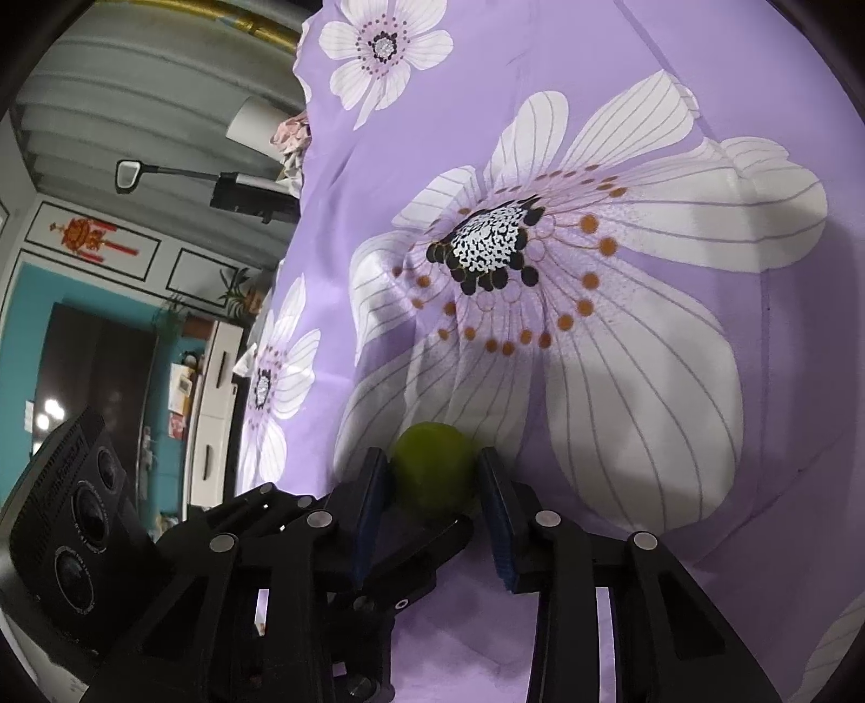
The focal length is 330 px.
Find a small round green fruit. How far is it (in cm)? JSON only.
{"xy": [432, 465], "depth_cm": 11.0}
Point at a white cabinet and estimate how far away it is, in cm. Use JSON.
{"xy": [215, 390], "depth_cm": 171.7}
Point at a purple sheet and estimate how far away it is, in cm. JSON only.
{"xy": [621, 379], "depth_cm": 9.5}
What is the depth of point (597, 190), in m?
0.086
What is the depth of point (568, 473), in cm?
10.2
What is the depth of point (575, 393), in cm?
10.7
